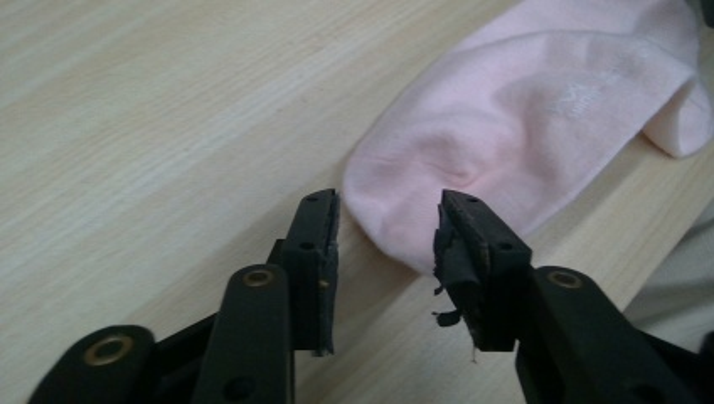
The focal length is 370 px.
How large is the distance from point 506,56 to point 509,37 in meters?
0.016

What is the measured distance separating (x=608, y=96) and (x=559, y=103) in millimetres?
20

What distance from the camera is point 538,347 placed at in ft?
0.218

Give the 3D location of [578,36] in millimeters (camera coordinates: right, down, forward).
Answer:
(82, -62, 134)

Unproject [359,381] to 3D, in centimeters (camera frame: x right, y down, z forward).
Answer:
(0.1, 5.5, 11.1)

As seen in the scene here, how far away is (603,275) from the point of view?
0.131m

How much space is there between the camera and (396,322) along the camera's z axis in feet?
0.385

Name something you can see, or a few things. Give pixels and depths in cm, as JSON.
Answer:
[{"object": "sock", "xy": [539, 108], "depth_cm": 13.0}]

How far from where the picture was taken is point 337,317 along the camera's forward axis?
116 mm

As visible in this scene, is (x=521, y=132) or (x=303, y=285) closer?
(x=303, y=285)

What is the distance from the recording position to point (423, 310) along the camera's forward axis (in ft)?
0.392

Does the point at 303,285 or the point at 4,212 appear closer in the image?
the point at 303,285

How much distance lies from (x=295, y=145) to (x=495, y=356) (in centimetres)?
9.7

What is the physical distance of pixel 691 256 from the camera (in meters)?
0.180

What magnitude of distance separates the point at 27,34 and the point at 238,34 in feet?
0.229

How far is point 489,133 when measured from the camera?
0.112 m

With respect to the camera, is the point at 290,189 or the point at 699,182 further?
the point at 699,182

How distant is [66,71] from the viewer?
0.406 feet
